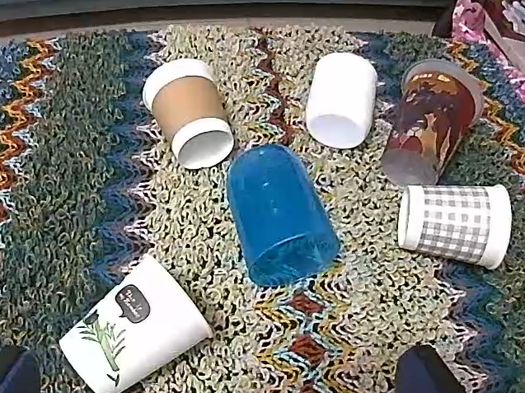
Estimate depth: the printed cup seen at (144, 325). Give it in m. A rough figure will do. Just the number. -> 0.30
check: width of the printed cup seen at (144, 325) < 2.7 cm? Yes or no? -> no
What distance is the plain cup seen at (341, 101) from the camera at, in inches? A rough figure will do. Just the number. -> 17
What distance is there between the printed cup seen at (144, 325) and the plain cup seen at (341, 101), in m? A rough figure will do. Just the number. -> 0.27
